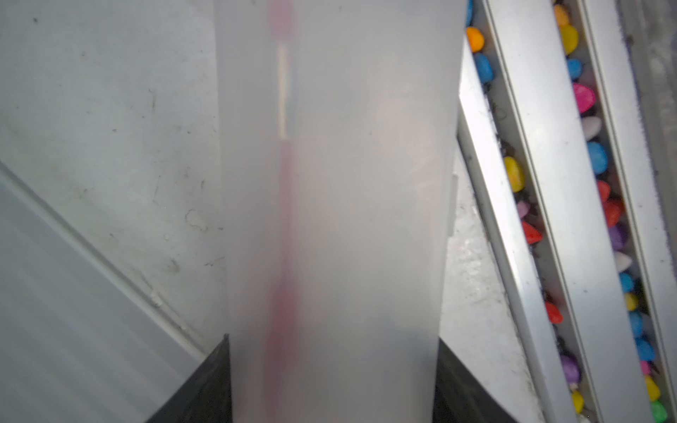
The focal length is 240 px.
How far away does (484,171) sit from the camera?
0.305ft

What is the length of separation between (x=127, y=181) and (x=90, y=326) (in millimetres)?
68

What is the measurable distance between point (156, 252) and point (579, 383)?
19.8 centimetres

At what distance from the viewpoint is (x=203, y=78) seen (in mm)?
92

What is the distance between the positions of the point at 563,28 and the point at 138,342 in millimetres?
214

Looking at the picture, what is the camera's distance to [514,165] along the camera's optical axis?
0.096 m

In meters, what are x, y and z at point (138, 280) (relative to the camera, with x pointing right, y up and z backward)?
(-0.087, -0.030, -0.106)

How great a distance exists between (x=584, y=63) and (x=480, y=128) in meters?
0.043

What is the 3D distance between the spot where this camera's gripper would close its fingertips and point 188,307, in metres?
0.066

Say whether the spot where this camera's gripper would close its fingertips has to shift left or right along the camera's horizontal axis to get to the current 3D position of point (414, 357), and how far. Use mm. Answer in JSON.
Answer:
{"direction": "right", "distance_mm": 26}

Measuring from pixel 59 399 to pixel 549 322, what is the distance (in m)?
0.232

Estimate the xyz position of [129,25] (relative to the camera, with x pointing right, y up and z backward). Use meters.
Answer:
(-0.078, 0.066, -0.091)

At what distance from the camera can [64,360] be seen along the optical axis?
0.114 metres

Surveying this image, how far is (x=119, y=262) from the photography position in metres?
0.105

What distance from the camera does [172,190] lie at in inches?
3.90

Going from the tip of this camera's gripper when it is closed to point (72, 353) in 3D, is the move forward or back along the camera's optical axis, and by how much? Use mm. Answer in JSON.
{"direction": "forward", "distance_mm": 18}

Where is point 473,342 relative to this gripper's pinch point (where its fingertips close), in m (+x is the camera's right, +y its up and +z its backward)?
(0.059, -0.003, -0.005)

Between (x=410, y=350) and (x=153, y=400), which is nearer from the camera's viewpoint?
(x=410, y=350)

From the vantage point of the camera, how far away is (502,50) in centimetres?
8.7

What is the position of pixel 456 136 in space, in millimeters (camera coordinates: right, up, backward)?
(49, 27, -95)

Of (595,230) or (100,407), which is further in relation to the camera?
(100,407)

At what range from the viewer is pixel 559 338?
108 millimetres

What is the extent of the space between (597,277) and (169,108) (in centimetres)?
18.4

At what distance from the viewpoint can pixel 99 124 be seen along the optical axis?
0.097 meters
